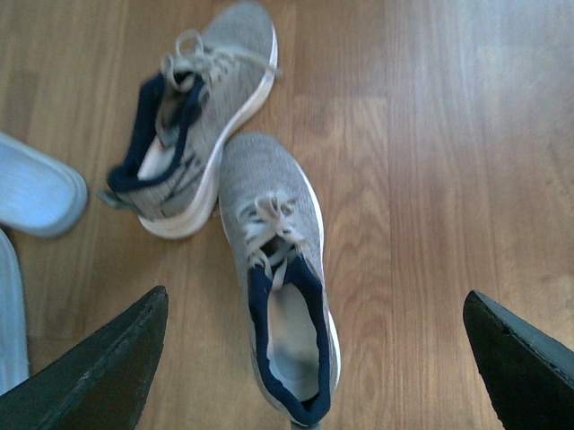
<question>Which of the upright sneaker near x=278, y=269 and the tipped sneaker near x=202, y=125 has the smaller distance to the fingertips?</question>
<answer>upright sneaker</answer>
